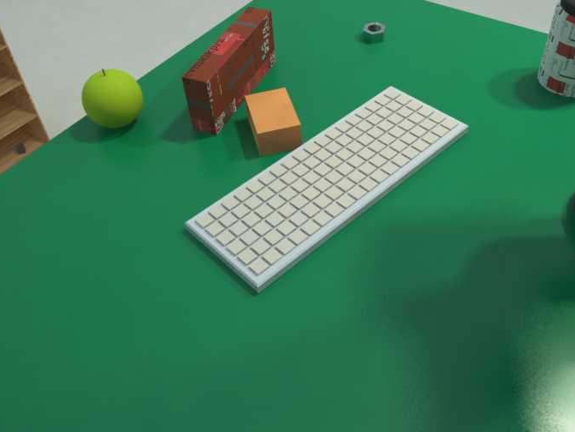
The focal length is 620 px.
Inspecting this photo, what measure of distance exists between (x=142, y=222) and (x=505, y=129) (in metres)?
0.475

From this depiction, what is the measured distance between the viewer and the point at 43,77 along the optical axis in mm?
2580

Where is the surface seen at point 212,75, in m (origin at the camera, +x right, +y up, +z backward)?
(-0.095, 0.177, -0.782)

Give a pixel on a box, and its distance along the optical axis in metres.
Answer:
(229, 70), 0.819 metres

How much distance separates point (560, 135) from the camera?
31.08 inches

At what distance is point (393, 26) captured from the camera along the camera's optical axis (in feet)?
3.258

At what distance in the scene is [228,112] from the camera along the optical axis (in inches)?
33.32

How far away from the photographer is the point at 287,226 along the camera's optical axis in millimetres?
690

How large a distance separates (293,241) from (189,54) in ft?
1.458

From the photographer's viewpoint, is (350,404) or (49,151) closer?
(350,404)

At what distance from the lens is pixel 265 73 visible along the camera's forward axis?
92.2 cm

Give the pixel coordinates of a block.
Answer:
[273, 122]

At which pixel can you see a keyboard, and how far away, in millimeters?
(323, 186), 730 millimeters

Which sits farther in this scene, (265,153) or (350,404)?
(265,153)

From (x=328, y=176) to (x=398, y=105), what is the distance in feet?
0.533

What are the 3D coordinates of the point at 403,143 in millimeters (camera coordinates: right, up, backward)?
(144, 90, -772)

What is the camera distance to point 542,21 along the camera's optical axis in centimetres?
261.0

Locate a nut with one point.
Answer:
(374,33)

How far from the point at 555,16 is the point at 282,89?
35.9 centimetres

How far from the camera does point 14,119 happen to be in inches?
84.62
